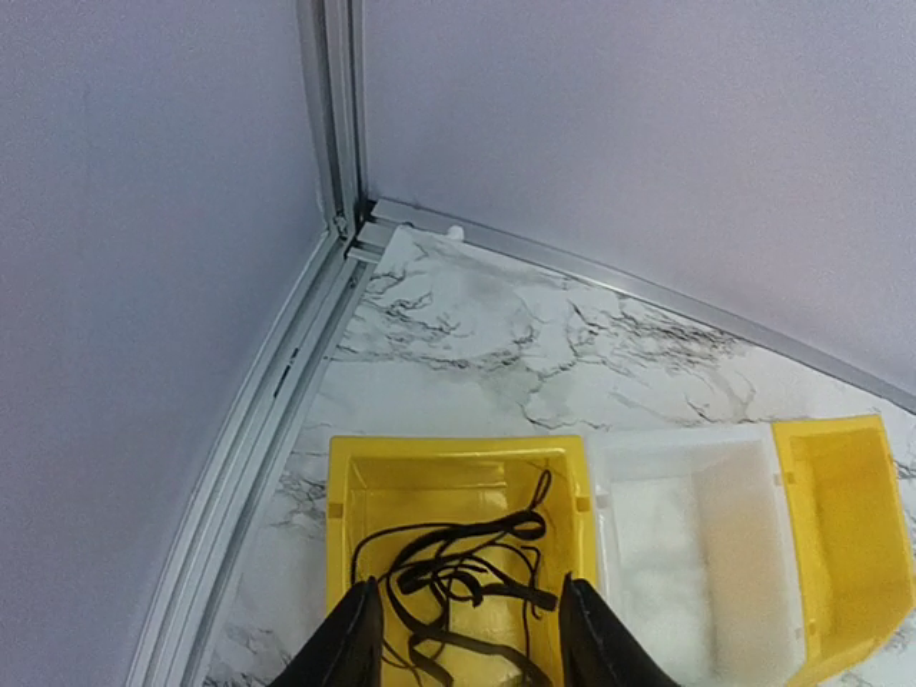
In a straight line, is the white bin at (692,508) more than 10 cm from where the gripper's fingertips are?
yes
Is the white bin at (692,508) to the right of the yellow bin at (387,483) or to the left of it, in the image?
right
